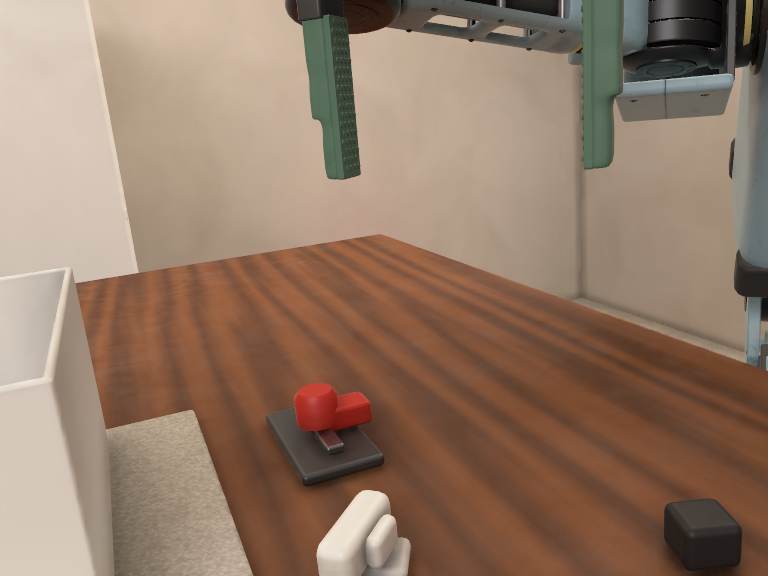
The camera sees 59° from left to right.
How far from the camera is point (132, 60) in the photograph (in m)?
2.290

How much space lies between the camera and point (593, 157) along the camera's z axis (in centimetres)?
28.3

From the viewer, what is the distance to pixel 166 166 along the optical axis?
94.49 inches

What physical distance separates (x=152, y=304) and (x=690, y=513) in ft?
2.258

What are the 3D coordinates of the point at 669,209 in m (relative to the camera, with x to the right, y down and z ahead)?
(1.097, -0.302, 2.626)

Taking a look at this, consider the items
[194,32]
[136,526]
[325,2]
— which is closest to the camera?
[325,2]

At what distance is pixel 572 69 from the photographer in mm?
2952

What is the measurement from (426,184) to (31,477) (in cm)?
262.0

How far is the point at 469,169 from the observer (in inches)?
112.60

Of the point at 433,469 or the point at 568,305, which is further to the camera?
the point at 568,305

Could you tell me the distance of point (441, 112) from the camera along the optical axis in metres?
2.758

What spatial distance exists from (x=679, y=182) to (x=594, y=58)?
252.0 centimetres

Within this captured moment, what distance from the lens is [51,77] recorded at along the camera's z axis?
1.210 metres

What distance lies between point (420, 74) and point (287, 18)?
55.9 cm

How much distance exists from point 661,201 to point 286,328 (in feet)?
7.593

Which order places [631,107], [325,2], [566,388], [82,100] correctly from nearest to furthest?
1. [325,2]
2. [566,388]
3. [631,107]
4. [82,100]

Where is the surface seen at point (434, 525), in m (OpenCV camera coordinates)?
(0.026, 0.123, 0.353)

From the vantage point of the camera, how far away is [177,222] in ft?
8.048

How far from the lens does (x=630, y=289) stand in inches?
114.48

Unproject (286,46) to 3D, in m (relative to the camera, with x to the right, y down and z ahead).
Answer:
(-0.353, -0.874, 2.473)

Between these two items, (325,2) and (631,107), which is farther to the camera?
(631,107)

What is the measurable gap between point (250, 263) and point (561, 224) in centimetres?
231.1

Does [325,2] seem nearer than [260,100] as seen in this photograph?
Yes
